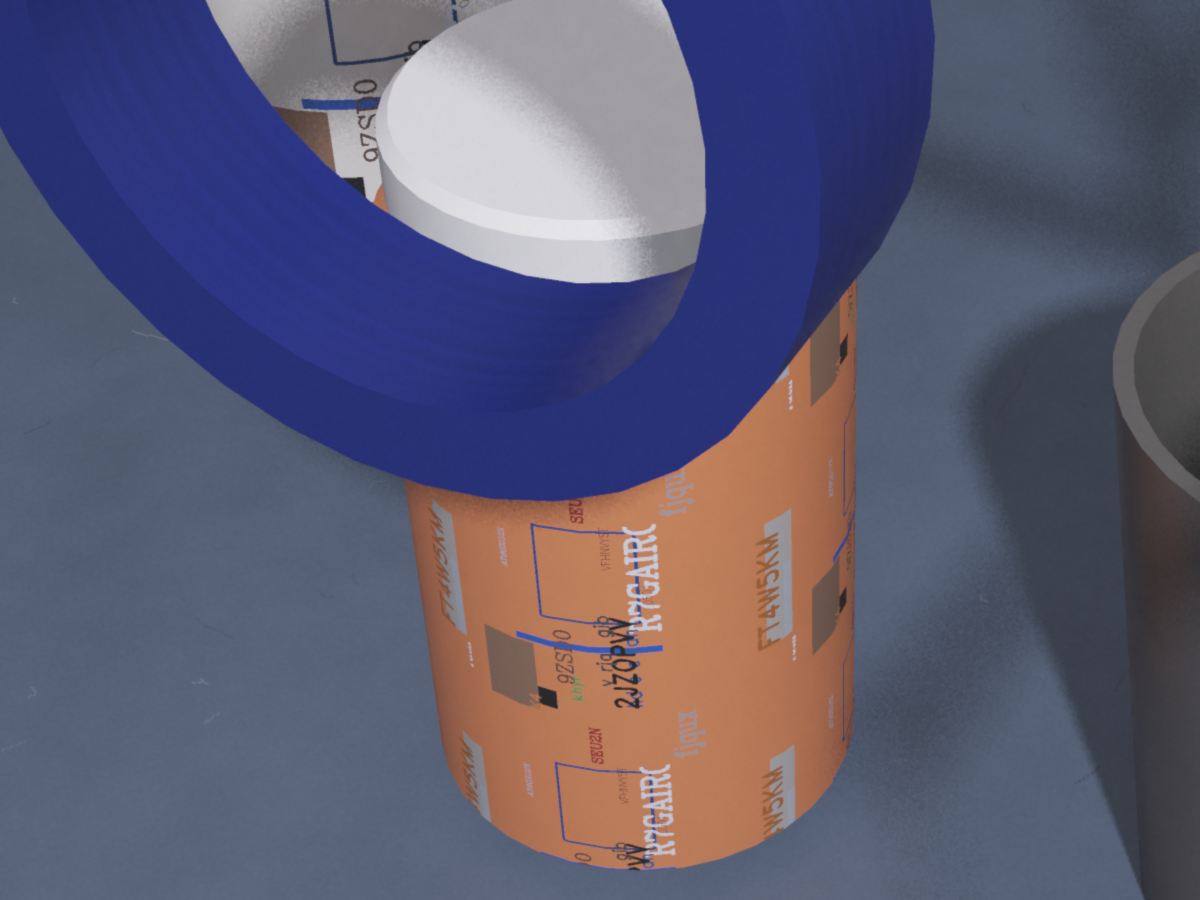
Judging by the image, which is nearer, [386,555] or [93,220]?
[93,220]

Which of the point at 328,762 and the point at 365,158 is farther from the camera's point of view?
the point at 365,158

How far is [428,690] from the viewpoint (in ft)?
1.573

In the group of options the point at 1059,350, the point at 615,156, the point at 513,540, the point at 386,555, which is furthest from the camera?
the point at 1059,350

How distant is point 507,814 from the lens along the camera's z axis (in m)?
0.439

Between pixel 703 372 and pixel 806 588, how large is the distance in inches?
7.01

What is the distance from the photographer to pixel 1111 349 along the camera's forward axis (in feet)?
1.793

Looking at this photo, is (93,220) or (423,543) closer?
(93,220)

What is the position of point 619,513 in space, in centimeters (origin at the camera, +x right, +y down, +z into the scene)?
(0.3, 1.0, 38.2)

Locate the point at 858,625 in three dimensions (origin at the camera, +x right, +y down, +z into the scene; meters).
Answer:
(0.049, 0.034, 0.486)

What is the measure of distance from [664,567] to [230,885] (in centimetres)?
11.0

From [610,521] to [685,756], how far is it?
5.4 cm

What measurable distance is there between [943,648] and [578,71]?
151 mm

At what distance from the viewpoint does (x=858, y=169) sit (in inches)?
8.74

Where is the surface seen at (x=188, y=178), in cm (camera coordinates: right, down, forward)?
(-4.4, -2.9, 26.9)

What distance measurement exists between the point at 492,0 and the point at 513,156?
6.34 inches

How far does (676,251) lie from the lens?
0.357 meters

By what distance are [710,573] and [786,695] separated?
0.121 feet

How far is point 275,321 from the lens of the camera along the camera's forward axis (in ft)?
0.871

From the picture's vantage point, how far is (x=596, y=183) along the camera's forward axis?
361mm

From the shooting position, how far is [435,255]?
27.7 centimetres

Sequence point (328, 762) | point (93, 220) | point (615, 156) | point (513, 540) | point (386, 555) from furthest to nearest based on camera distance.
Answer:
point (386, 555)
point (328, 762)
point (513, 540)
point (615, 156)
point (93, 220)

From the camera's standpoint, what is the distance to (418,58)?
0.390 meters
